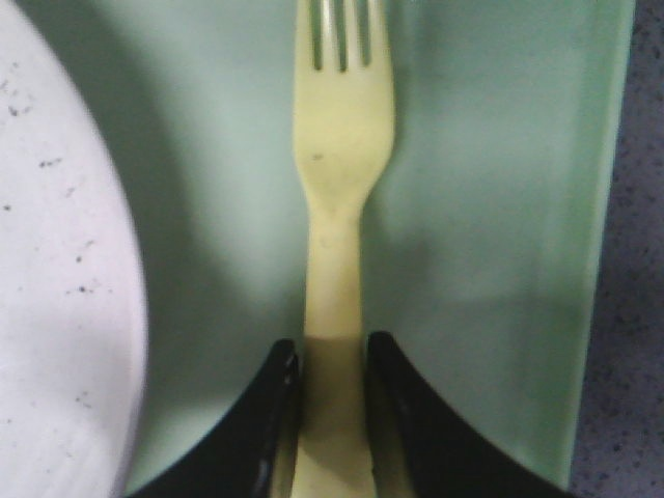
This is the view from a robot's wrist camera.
How big a vertical shift, in the gripper's frame, aims the gripper at the yellow fork at (336, 198)?
Roughly 3.7cm up.
Tell me the along-axis distance from the gripper's tips to the yellow fork at (336, 198).
The yellow fork at (336, 198): 1.7cm.
